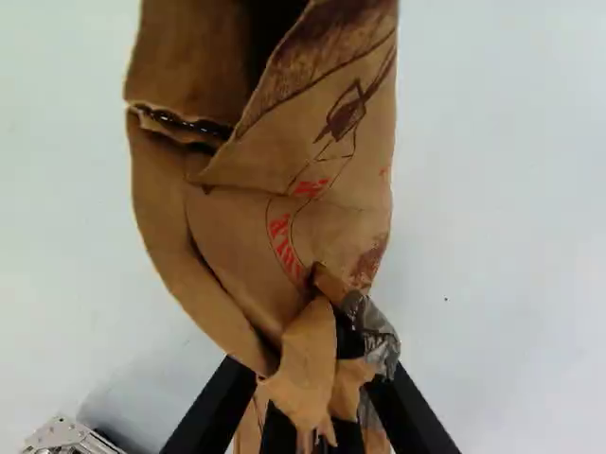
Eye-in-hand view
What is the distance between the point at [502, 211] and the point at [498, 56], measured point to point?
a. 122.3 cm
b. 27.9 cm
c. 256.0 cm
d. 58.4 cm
b
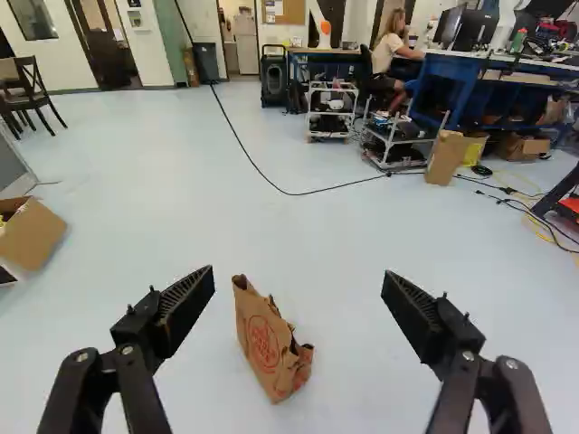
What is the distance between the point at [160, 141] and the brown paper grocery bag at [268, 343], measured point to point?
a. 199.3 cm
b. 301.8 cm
b
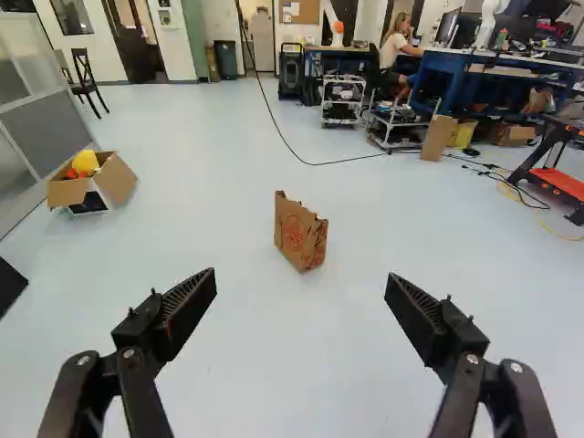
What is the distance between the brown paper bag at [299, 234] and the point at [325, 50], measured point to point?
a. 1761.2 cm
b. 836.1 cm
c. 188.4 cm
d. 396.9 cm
d
